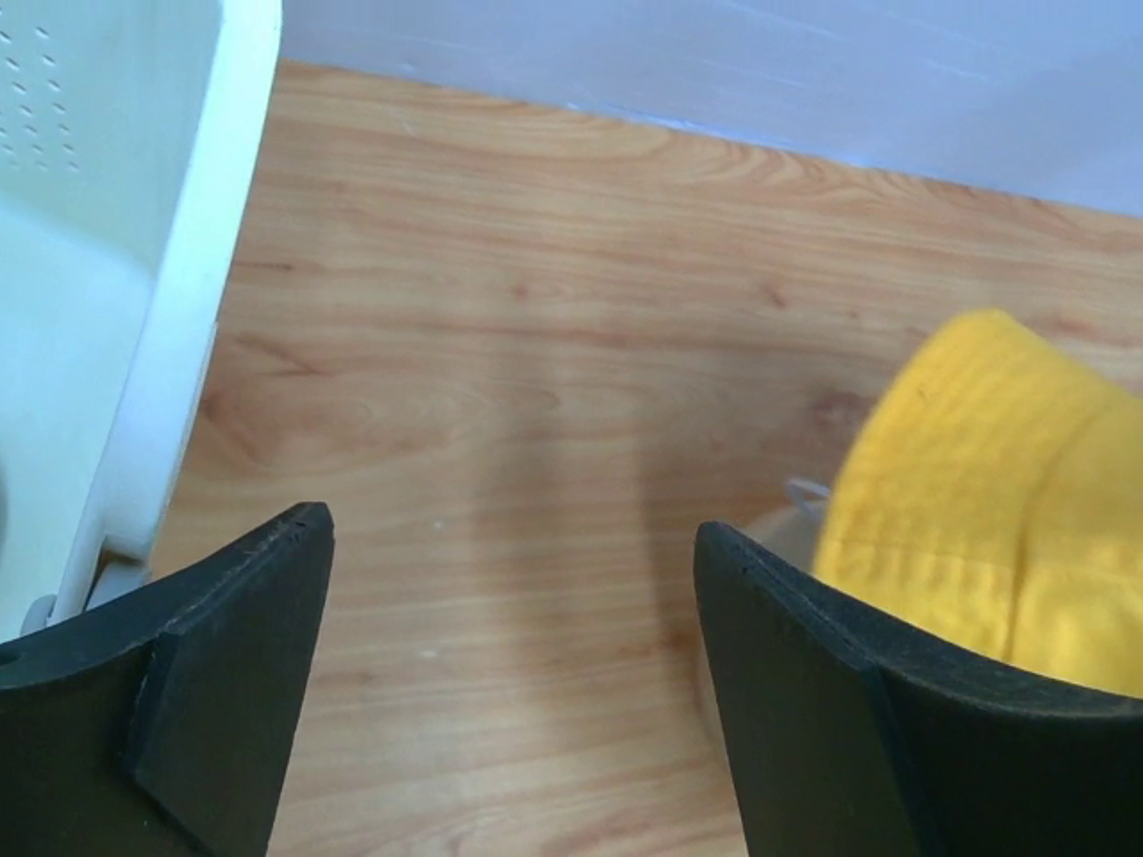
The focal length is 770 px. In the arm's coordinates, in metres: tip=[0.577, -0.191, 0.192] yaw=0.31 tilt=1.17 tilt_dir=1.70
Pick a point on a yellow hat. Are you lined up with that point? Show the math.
Yellow hat: pixel (1040, 525)
Spot straight below the gripper: (352, 583)
Error right in the picture ~ 0.143 m
Error up in the picture ~ 0.009 m
Picture right, in the arm's axes = (cos(yaw), sin(yaw)) = (cos(0.31), sin(0.31)) = (0.952, 0.305)
Picture up, in the arm's axes = (-sin(yaw), cos(yaw)) = (-0.305, 0.952)
Move = error right * picture right + error up * picture up = 0.143 * (0.952, 0.305) + 0.009 * (-0.305, 0.952) = (0.133, 0.052) m
Goal = tip + move = (0.577, -0.191) + (0.133, 0.052) = (0.710, -0.139) m
Distance to move = sqrt(0.133**2 + 0.052**2) = 0.143 m
Lined up (within 0.02 m)? 0.143 >= 0.02, so no
